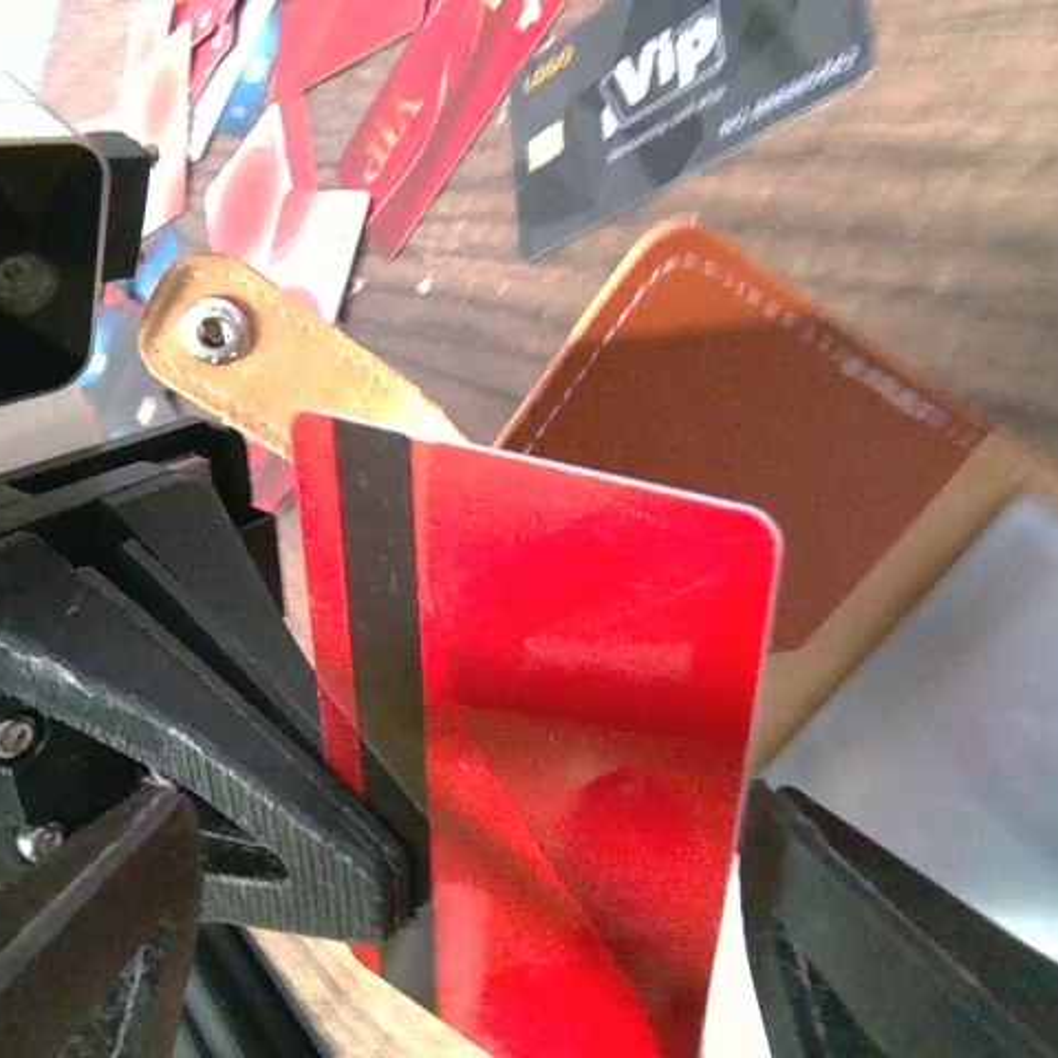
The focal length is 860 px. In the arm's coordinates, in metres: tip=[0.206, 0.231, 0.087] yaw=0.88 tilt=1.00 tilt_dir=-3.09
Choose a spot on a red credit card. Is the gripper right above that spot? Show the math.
Red credit card: pixel (538, 633)
Spot straight below the gripper: (491, 836)
Error right in the image ≈ 0.017 m
Error up in the image ≈ 0.020 m
Image right, in the arm's axes = (cos(yaw), sin(yaw)) = (cos(0.88), sin(0.88)) = (0.637, 0.771)
Image up, in the arm's axes = (-sin(yaw), cos(yaw)) = (-0.771, 0.637)
Move = error right · image right + error up · image up = 0.017 · (0.637, 0.771) + 0.020 · (-0.771, 0.637) = (-0.005, 0.026) m
Target = tip + move = (0.206, 0.231) + (-0.005, 0.026) = (0.201, 0.257) m
Length of the move = √((-0.005)² + 0.026²) = 0.026 m
Lined up (within 0.02 m)? 0.026 ≥ 0.02, so no
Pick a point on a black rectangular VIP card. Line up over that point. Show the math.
Black rectangular VIP card: pixel (657, 87)
Spot straight below the gripper: (491, 836)
Error right in the image ≈ -0.015 m (measured in the arm's xy plane; from this camera angle, the point appears right of the landing spot)
Error up in the image ≈ 0.148 m
Image right, in the arm's axes = (cos(yaw), sin(yaw)) = (cos(0.88), sin(0.88)) = (0.637, 0.771)
Image up, in the arm's axes = (-sin(yaw), cos(yaw)) = (-0.771, 0.637)
Move = error right · image right + error up · image up = -0.015 · (0.637, 0.771) + 0.148 · (-0.771, 0.637) = (-0.124, 0.083) m
Target = tip + move = (0.206, 0.231) + (-0.124, 0.083) = (0.082, 0.314) m
Length of the move = √((-0.124)² + 0.083²) = 0.149 m
Lined up to begin with (within 0.02 m)? 0.149 ≥ 0.02, so no
